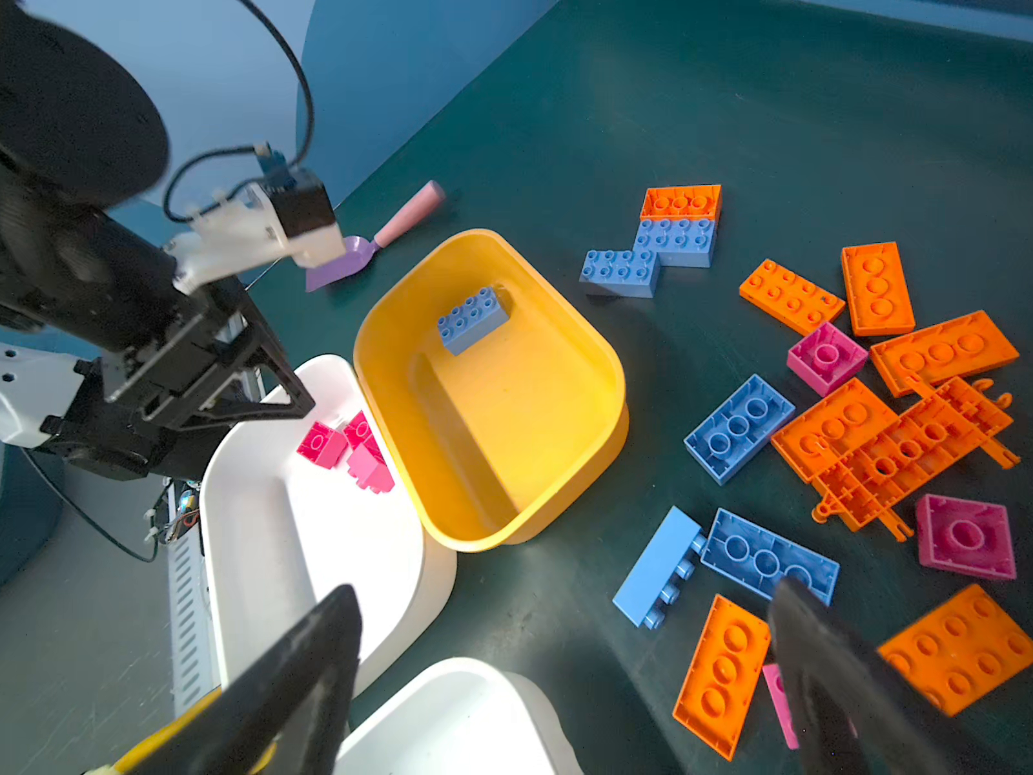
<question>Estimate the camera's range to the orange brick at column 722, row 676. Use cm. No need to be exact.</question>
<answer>Roughly 24 centimetres.</answer>
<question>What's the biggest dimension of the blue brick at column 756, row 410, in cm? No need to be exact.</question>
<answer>Roughly 7 centimetres.</answer>
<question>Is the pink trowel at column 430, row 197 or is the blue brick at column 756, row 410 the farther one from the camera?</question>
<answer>The pink trowel.</answer>
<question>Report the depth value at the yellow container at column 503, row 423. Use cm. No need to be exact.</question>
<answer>Roughly 37 centimetres.</answer>
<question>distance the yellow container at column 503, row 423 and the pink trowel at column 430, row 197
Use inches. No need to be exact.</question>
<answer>Roughly 12 inches.</answer>
